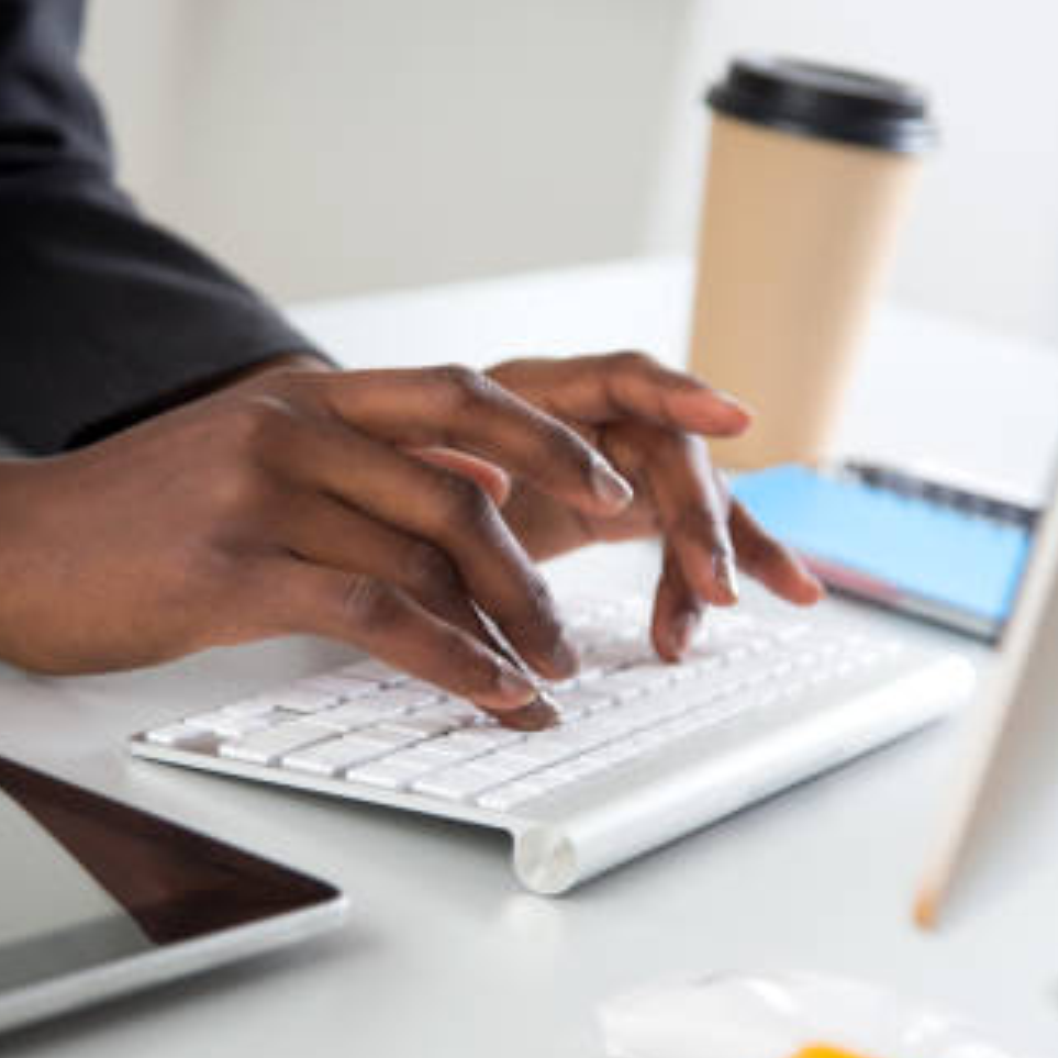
distance the paper coffee cup at x=795, y=242 to the black plastic lid at x=825, y=103 (cm) = 5.9
nearer item, the white keyboard at x=604, y=733 vs the paper coffee cup at x=795, y=242 = white keyboard
Euclidean the white keyboard at x=604, y=733–the blue notebook at x=898, y=538 (cm) = 31.0
estimated depth of the black plastic lid at x=825, y=103 (cm) = 116.9
depth to the spot at x=100, y=931 (cm) = 71.5
